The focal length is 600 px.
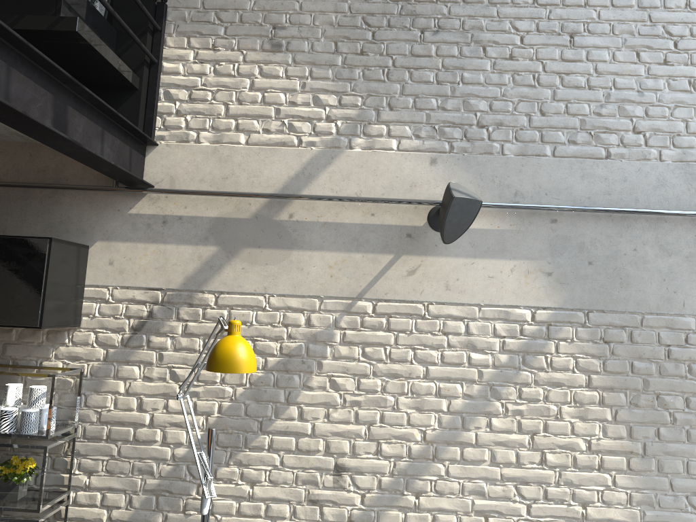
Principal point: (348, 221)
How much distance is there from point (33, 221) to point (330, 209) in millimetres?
1585

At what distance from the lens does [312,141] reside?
3.21 m

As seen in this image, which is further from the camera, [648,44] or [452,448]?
[648,44]

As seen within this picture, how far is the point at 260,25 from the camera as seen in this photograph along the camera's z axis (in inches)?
131

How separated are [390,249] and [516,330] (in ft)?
2.47

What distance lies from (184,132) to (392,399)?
1776mm

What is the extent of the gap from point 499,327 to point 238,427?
1.41 meters

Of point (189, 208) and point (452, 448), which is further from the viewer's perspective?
point (189, 208)

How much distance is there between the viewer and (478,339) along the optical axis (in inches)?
120

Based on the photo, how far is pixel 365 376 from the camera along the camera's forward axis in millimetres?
3037

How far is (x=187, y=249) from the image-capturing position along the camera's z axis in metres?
3.15

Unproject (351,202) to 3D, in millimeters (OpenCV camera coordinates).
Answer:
(20, -100, 3158)

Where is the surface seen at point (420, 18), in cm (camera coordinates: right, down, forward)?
(40, -111, 329)

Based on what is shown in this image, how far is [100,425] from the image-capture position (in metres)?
3.05

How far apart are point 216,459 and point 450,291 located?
145 centimetres

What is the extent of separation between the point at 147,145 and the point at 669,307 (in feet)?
9.29

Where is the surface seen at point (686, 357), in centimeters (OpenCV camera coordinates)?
(168, 67, 299)

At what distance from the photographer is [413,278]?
122 inches

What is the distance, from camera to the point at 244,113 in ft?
10.7

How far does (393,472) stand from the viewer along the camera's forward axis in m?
2.96

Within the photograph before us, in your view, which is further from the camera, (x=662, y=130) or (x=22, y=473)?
(x=662, y=130)
